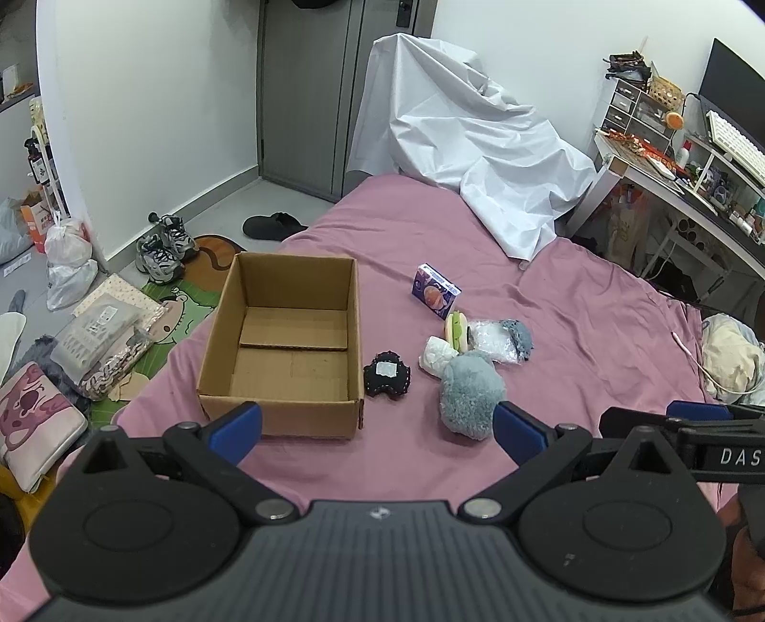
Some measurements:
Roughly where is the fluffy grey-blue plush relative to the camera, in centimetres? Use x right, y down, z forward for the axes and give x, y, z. (9.4, 6.5, 34.6)
